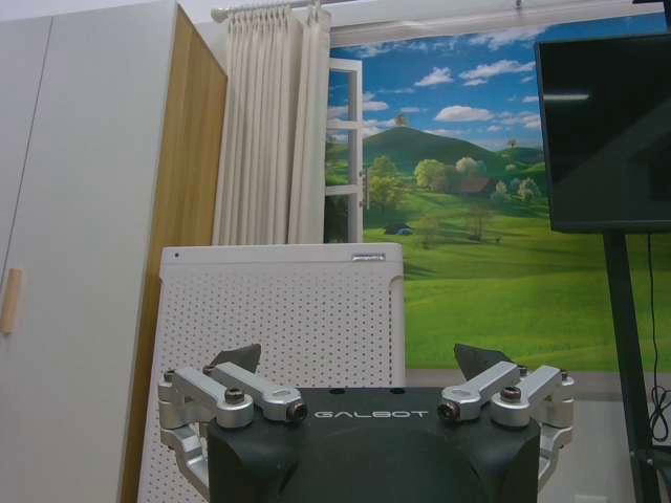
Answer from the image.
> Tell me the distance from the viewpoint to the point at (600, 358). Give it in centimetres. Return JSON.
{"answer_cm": 121.9}
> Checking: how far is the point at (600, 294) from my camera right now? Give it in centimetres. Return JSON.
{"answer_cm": 125.5}
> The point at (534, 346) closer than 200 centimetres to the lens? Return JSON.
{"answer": true}
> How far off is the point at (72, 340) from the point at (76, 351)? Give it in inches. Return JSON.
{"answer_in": 1.1}
